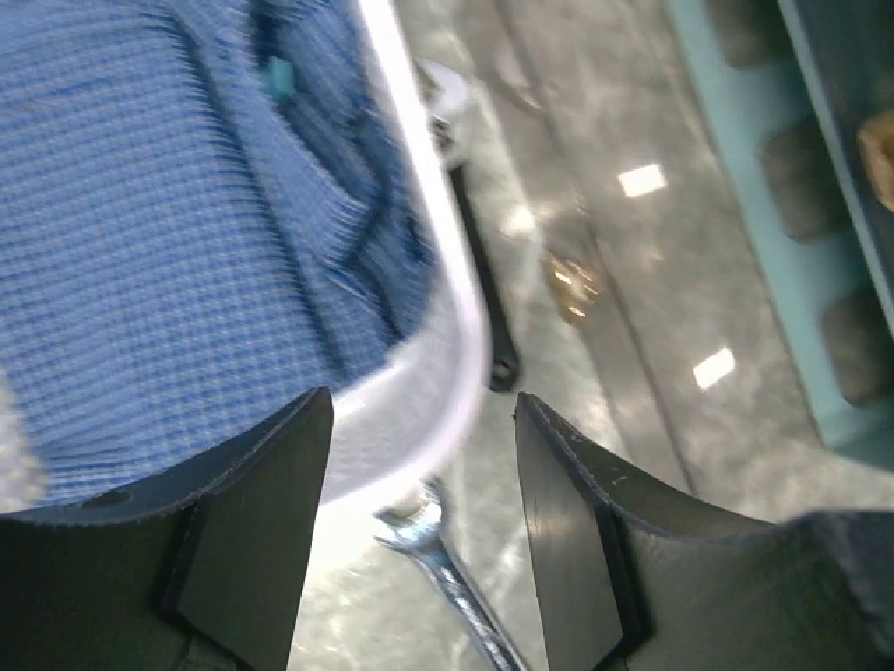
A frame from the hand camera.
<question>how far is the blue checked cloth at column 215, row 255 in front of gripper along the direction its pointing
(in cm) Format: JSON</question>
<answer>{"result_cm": 10.8}</answer>
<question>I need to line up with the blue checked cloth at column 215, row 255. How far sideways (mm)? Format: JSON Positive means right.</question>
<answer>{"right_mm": -102}</answer>
